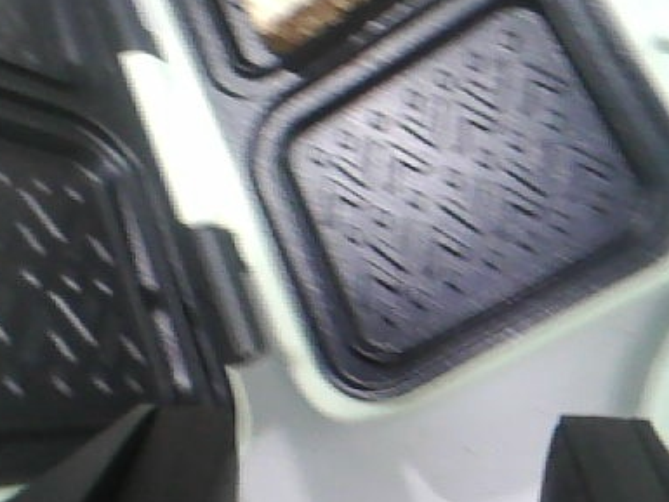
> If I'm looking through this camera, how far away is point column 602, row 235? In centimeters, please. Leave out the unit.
26.1
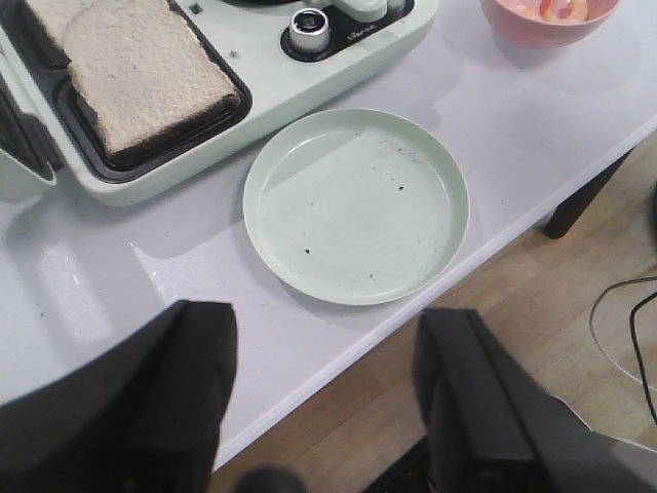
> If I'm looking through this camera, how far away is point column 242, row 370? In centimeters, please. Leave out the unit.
37.6
